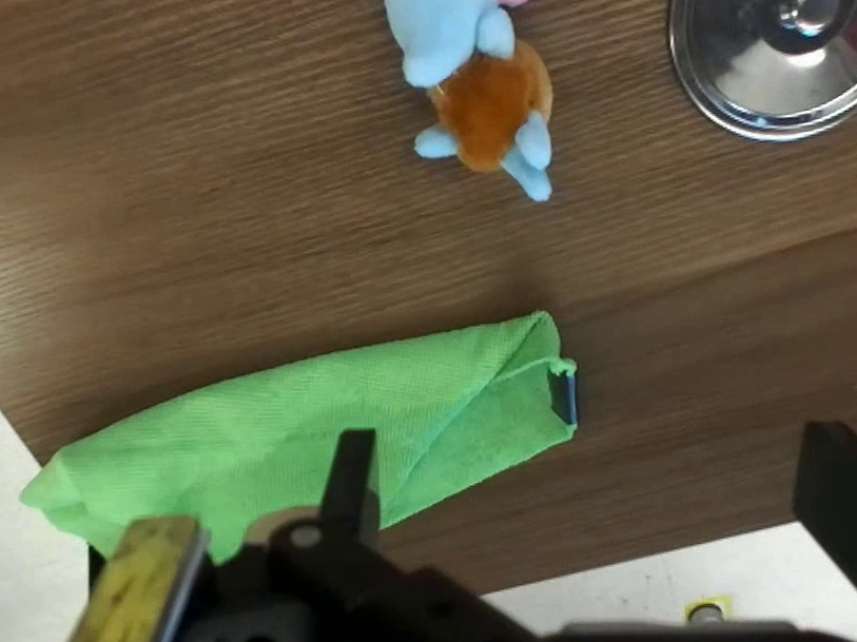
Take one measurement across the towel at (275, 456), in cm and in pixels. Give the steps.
Physical size ≈ 26.9 cm
Edge pixels: (32, 507), (575, 395)
Size in pixels = √((575 - 32)² + (507 - 395)²) = 554 px
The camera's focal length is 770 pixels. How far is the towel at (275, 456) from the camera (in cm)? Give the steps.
Depth = focal length × physical size / size in pixels = 770 × 26.9 / 554 = 37.4 cm
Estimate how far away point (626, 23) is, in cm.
28.1
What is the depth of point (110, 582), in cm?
10.1
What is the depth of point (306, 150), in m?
0.303
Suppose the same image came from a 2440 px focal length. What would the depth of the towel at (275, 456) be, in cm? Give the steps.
Depth = focal length × physical size / size in pixels = 2440 × 26.9 / 554 = 118.5 cm
